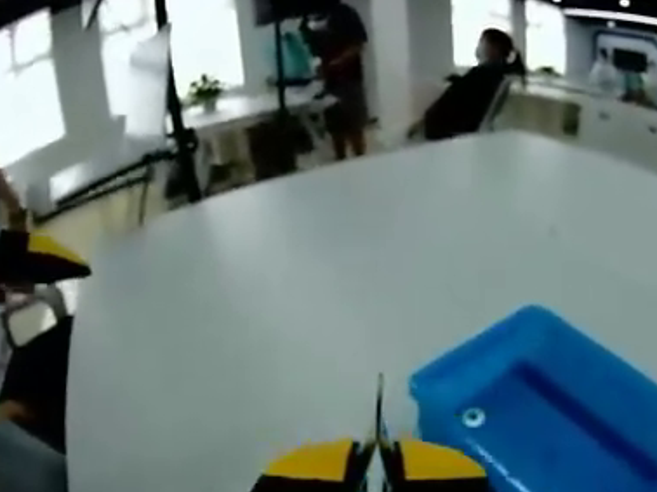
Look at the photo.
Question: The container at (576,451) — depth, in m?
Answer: 0.175

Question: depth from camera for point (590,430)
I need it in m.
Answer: 0.184

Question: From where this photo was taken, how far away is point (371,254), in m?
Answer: 0.444

